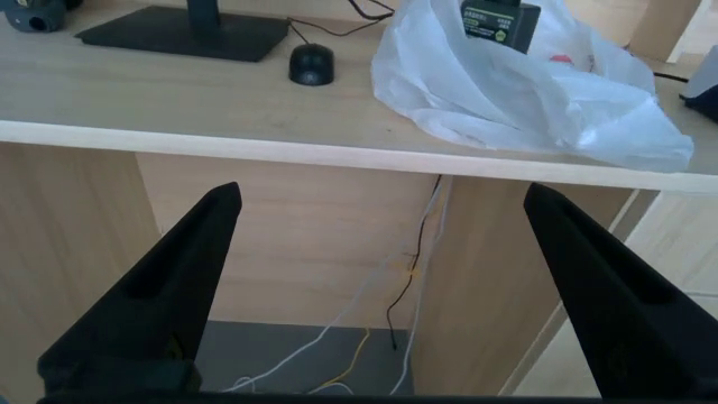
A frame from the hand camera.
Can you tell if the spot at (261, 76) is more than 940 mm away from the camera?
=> No
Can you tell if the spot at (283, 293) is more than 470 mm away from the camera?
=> Yes
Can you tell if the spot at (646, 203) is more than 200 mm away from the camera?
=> Yes
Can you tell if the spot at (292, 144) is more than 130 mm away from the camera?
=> Yes
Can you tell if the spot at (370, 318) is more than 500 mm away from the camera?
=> Yes
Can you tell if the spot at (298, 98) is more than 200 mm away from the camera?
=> Yes
